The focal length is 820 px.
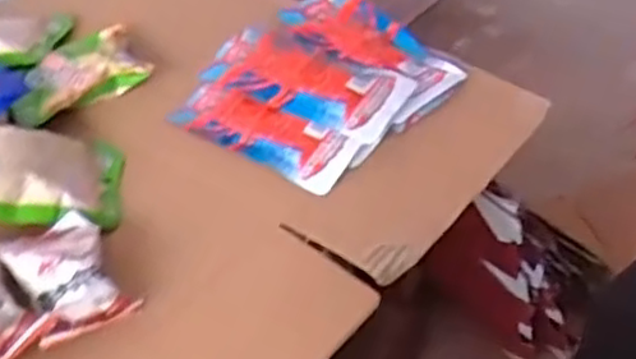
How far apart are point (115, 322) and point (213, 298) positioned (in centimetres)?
7.6

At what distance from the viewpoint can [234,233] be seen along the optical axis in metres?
0.689

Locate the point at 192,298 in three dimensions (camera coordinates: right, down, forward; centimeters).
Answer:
(-9.7, 9.2, 64.8)

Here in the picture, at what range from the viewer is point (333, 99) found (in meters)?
0.758

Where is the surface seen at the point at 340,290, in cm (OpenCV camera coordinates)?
(1.8, 8.7, 65.4)

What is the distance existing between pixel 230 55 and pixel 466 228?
303 millimetres

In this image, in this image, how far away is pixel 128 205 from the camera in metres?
0.740

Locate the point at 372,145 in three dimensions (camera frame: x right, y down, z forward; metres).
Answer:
(0.049, -0.031, 0.733)

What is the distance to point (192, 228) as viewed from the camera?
27.62 inches

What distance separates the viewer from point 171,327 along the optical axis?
2.062ft

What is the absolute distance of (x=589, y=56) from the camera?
1.734m

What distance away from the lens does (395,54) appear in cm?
80.8

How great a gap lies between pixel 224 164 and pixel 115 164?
0.100 meters

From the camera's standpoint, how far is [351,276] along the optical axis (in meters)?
0.657

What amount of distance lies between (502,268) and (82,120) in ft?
1.535

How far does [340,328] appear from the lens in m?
0.631
